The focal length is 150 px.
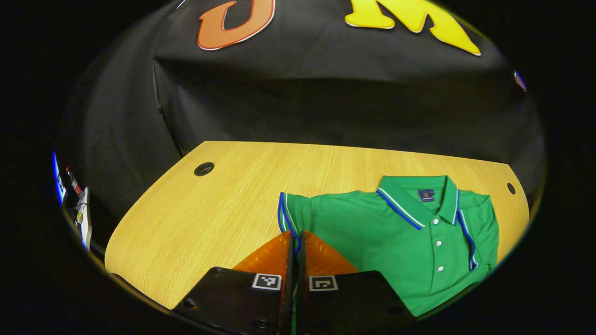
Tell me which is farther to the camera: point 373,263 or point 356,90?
point 356,90

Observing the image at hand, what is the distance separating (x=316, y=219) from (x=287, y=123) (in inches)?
11.40

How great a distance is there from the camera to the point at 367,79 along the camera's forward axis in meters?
0.248

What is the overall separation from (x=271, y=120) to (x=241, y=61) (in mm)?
211

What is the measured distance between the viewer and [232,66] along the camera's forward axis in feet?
0.899

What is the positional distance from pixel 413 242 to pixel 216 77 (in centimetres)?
57.8

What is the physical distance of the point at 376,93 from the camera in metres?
0.266

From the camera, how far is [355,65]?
9.06 inches

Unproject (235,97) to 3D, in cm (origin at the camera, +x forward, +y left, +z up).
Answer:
(34.0, 16.9, 22.5)

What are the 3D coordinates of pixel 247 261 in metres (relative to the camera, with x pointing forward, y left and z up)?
(0.077, 0.033, -0.069)

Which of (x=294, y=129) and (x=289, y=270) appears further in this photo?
(x=294, y=129)

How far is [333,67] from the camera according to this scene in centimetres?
24.6

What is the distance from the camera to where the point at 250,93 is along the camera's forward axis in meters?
0.329

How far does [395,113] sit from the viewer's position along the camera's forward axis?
0.286 metres

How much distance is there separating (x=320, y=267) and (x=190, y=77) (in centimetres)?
58.2

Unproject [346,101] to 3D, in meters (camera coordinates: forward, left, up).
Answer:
(0.300, -0.114, 0.179)

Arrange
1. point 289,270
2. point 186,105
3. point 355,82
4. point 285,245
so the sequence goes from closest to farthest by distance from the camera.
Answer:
point 289,270, point 285,245, point 355,82, point 186,105

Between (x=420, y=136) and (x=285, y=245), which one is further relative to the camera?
(x=420, y=136)

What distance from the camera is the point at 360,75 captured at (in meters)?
0.243

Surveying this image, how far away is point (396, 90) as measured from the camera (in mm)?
244

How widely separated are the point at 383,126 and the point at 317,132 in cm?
17.4

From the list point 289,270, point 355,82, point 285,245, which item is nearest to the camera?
point 289,270

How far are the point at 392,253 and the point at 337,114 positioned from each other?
0.334m
